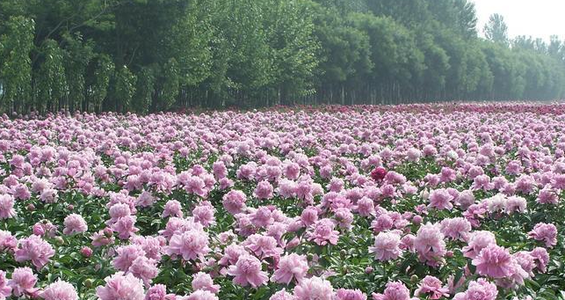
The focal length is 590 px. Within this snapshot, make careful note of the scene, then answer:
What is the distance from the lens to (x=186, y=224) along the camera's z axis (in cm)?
357

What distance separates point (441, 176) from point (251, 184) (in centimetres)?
221

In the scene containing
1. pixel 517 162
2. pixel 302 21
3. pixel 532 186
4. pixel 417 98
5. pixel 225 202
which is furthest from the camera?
pixel 417 98

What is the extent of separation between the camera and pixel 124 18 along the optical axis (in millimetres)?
27179

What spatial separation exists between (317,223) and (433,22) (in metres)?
67.6

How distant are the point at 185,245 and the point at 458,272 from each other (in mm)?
1513

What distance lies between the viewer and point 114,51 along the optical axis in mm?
27695

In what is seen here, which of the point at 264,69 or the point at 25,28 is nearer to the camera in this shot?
the point at 25,28

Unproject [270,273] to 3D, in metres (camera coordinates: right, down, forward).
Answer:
(-0.07, 0.70, 3.36)

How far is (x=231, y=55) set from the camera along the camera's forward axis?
31.6 m

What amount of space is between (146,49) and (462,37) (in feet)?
186

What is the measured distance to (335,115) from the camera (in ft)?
68.5

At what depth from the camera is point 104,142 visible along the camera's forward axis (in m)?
9.50

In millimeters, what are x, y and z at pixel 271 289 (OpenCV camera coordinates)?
(-65, 791, 3363)

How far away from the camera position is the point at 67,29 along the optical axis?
83.0 feet

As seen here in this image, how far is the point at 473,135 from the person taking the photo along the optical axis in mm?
12049

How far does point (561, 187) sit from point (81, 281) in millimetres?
4185

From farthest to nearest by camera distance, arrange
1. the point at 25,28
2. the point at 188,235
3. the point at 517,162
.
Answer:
the point at 25,28 → the point at 517,162 → the point at 188,235

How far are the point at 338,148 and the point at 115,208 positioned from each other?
5.45 m

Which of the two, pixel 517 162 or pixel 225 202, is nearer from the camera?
pixel 225 202

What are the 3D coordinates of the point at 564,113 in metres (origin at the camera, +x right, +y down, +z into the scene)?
(10.98, -1.44, 22.85)

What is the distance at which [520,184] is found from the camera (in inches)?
220

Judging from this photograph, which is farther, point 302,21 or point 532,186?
point 302,21
